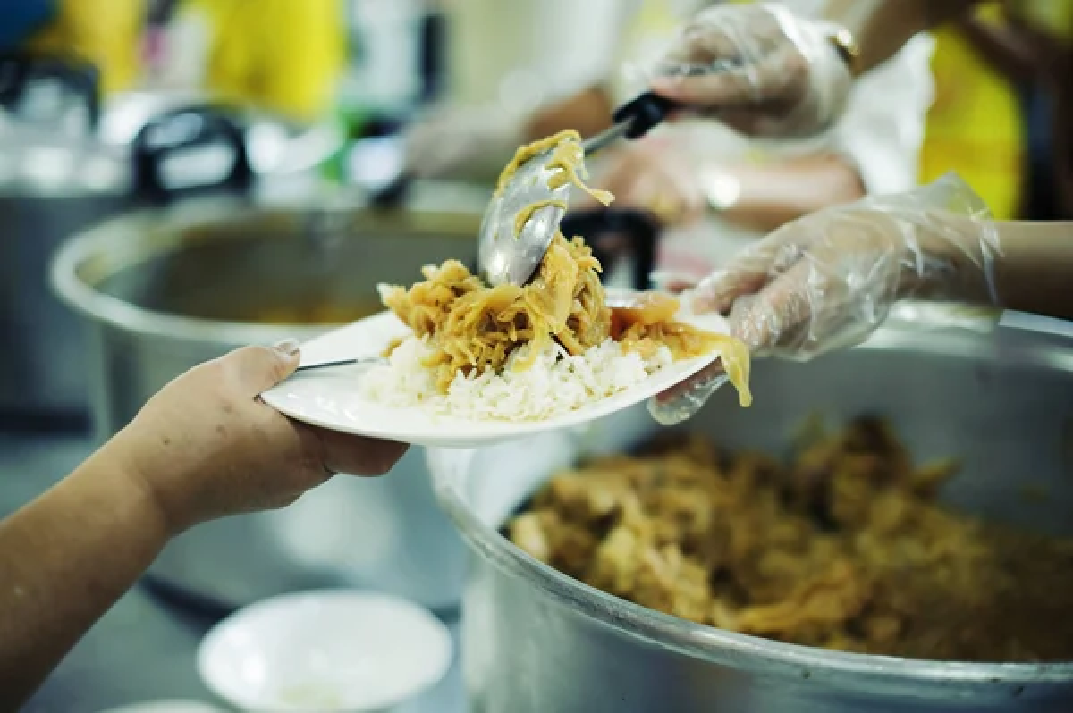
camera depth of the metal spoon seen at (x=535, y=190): 77.9 cm
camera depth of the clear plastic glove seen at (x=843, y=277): 83.2 cm
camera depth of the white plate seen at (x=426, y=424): 73.0 cm
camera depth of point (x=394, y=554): 102.1 cm
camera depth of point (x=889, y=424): 106.7 cm
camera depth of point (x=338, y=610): 96.1 cm
